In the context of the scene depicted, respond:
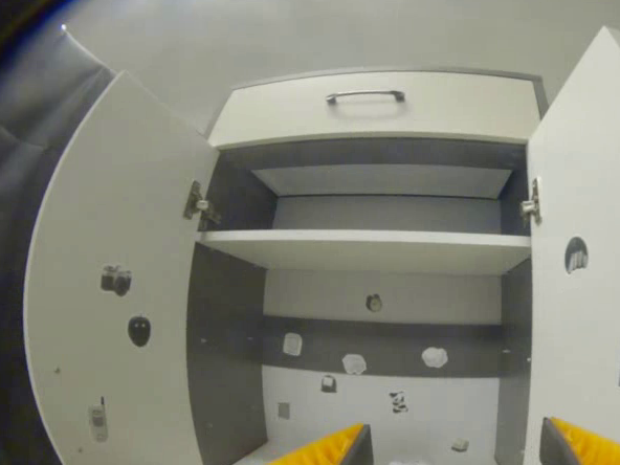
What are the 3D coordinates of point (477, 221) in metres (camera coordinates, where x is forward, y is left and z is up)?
(0.604, -0.327, 0.032)

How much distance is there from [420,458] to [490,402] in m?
0.203

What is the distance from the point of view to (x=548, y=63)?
1169 millimetres

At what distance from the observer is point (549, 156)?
0.958 ft

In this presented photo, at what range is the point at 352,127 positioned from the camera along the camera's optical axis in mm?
451

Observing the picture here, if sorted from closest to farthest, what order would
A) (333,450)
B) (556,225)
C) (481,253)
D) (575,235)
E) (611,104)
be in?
(333,450) < (611,104) < (575,235) < (556,225) < (481,253)

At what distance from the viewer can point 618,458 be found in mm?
51

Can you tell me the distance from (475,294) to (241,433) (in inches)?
22.63

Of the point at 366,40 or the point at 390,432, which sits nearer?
the point at 390,432

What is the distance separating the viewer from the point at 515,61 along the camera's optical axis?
1.217m

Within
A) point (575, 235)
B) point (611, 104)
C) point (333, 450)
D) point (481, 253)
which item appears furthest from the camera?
point (481, 253)

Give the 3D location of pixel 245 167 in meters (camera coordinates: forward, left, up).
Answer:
(0.589, 0.122, 0.131)

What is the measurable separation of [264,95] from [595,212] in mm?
520

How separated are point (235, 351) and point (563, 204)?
0.589 meters

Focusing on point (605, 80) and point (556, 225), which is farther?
point (556, 225)

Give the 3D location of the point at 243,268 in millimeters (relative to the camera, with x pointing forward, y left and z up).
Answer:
(649, 133, -73)

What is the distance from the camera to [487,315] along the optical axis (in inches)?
22.15

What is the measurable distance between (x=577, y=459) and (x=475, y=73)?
22.13 inches

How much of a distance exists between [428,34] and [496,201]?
138.1 cm

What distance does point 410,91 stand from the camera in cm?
45.0

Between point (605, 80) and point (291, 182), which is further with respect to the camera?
point (291, 182)

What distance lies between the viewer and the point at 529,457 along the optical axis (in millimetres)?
239

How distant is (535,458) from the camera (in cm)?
22.0
